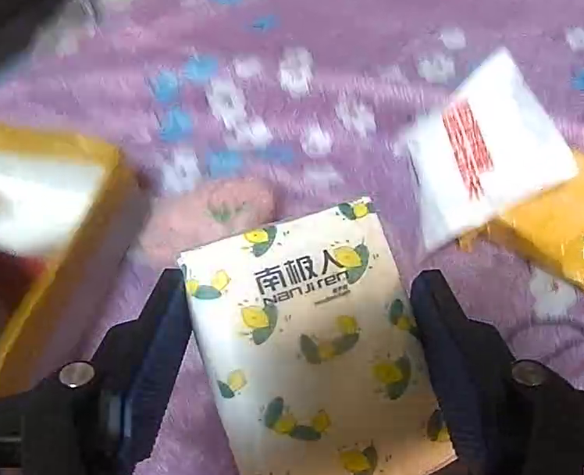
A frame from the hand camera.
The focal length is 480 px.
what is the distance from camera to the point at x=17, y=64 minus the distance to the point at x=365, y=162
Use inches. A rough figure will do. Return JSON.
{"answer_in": 27}
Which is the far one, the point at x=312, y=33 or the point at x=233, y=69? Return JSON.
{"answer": "point at x=312, y=33"}
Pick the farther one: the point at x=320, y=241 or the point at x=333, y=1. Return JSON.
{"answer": "point at x=333, y=1"}
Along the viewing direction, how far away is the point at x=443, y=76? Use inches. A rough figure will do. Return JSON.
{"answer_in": 11}
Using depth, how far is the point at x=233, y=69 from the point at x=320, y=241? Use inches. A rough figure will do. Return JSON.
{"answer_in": 7}
